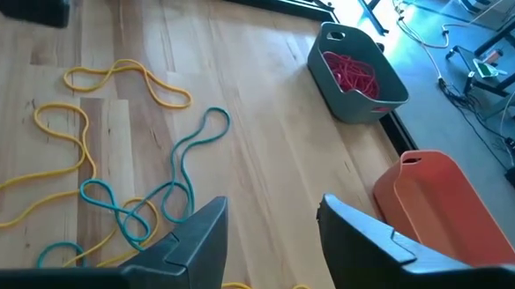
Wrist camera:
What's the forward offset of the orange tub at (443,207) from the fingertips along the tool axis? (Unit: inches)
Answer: It's 8.7 inches.
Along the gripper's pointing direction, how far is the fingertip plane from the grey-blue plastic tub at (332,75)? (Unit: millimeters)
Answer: Estimated 312 millimeters.
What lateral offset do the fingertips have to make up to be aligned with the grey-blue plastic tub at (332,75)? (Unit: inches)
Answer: From here, 4.0 inches right.
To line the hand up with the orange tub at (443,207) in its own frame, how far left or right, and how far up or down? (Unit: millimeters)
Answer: Shift 235 millimeters right and 130 millimeters down.
